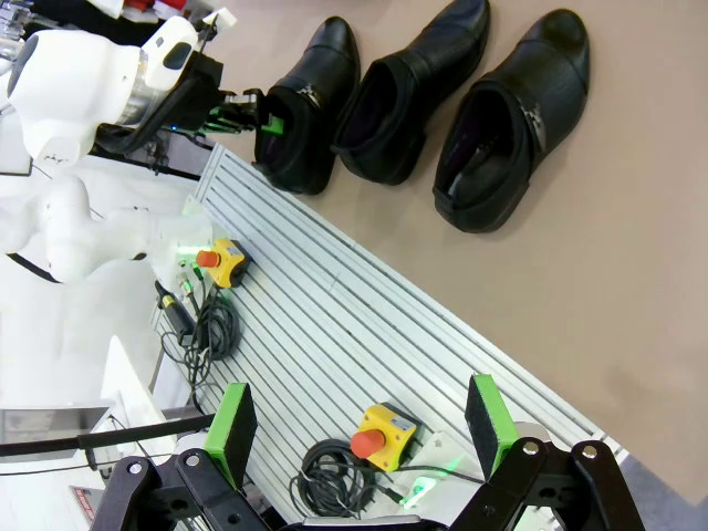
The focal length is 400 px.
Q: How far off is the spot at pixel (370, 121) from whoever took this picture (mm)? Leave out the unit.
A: 412
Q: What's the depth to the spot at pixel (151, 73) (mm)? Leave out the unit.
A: 325
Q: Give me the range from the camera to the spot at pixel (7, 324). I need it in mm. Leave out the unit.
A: 1077
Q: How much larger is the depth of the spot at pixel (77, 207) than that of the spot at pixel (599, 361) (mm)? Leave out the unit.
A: 322
